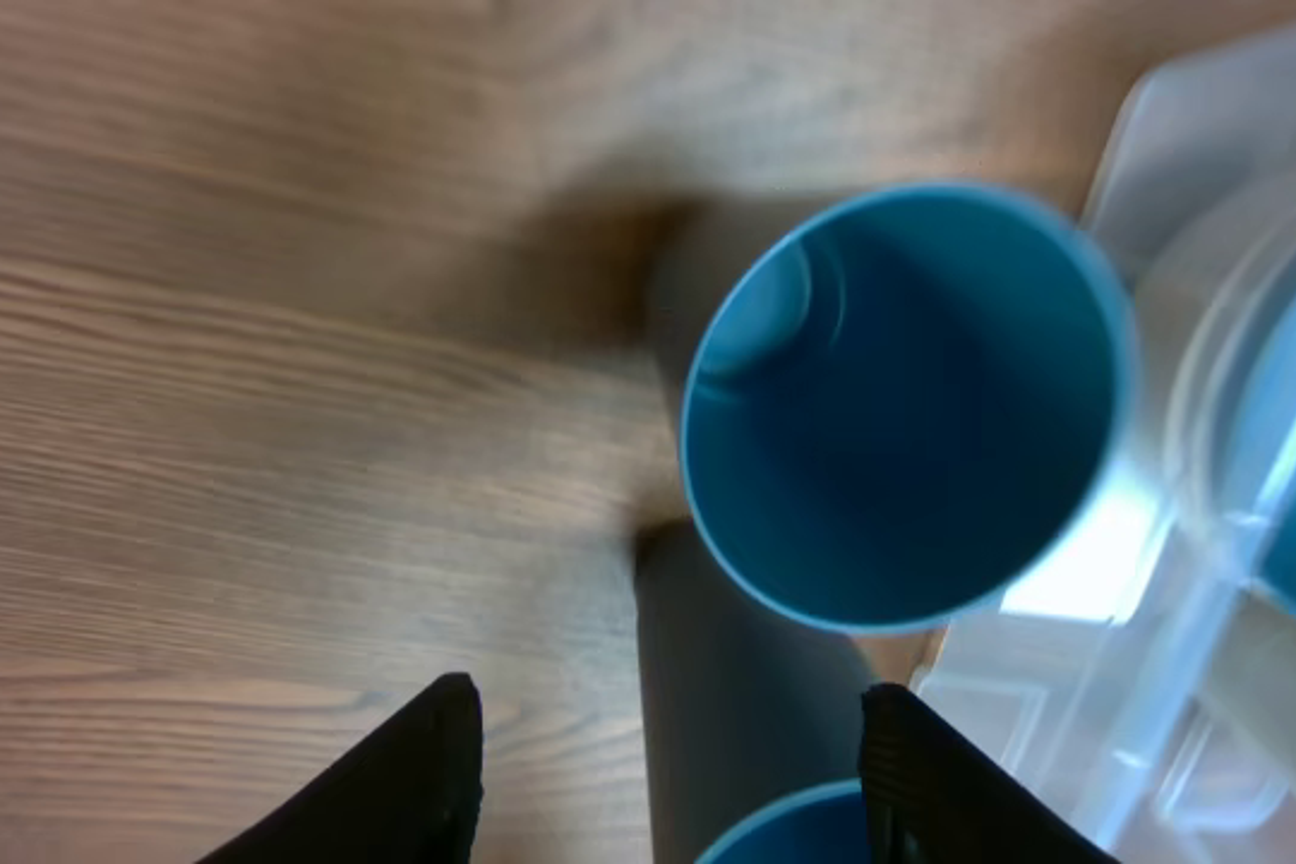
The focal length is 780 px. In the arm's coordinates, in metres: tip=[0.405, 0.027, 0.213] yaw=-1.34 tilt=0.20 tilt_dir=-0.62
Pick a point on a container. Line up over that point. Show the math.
Container: at (1285, 358)
Spot straight below the gripper: (589, 342)
Error right in the image ≈ 0.178 m
Error up in the image ≈ 0.019 m, after correcting for the viewing angle (in raw pixels, the point is below the landing spot)
Image right, in the arm's axes = (cos(yaw), sin(yaw)) = (cos(-1.34), sin(-1.34)) = (0.229, -0.973)
Image up, in the arm's axes = (-sin(yaw), cos(yaw)) = (0.973, 0.229)
Move = error right × image right + error up × image up = 0.178 × (0.229, -0.973) + 0.019 × (0.973, 0.229) = (0.059, -0.169) m
Goal = tip + move = (0.405, 0.027) + (0.059, -0.169) = (0.464, -0.142) m
Length of the move = √(0.059² + (-0.169)²) = 0.179 m
Lined up already (within 0.02 m)? 0.179 ≥ 0.02, so no
